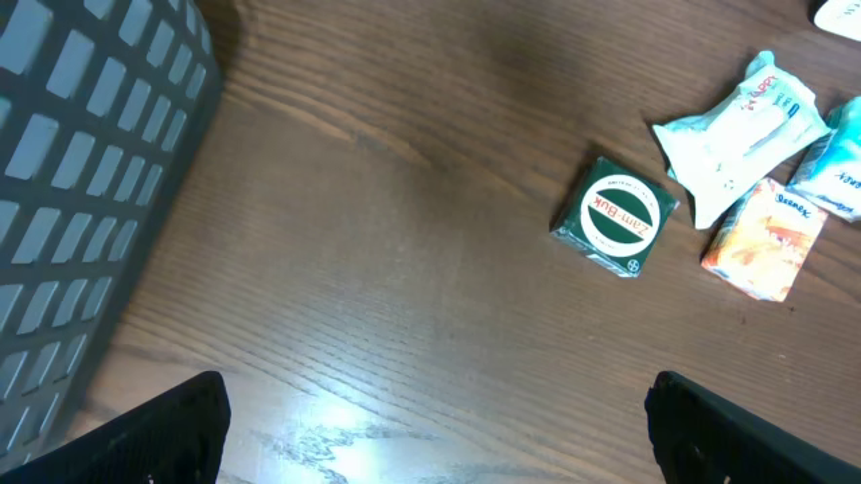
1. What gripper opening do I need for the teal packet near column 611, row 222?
about 6.2 cm
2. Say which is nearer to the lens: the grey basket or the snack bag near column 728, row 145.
the grey basket
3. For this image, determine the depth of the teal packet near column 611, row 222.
about 29.6 cm
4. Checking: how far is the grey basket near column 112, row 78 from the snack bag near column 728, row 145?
about 36.6 cm
